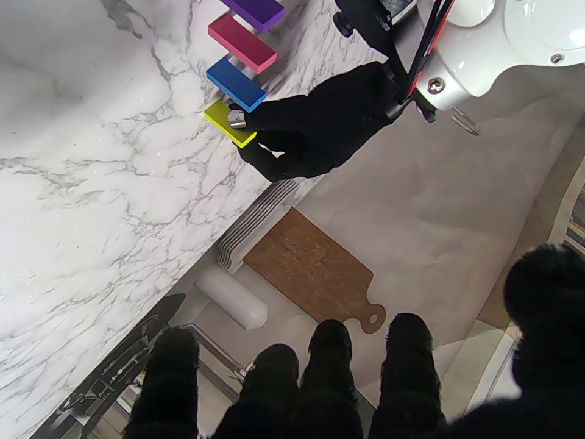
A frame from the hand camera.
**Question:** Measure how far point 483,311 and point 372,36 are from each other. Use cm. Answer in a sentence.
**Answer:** It comes to 69.3 cm.

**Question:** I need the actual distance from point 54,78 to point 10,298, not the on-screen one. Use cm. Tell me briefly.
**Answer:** Straight line: 17.7 cm.

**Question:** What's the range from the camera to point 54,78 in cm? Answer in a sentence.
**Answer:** Its depth is about 16.4 cm.

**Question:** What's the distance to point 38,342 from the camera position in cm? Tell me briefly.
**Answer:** About 33.6 cm from the camera.

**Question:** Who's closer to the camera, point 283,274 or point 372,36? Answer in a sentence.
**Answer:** That's point 372,36.

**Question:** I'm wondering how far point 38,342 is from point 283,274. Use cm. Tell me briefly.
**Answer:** Approximately 43.4 cm.

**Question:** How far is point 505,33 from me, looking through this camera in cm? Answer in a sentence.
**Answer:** I'd estimate 17.8 cm.

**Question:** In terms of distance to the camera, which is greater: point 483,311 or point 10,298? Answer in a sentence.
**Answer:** It would be point 483,311.

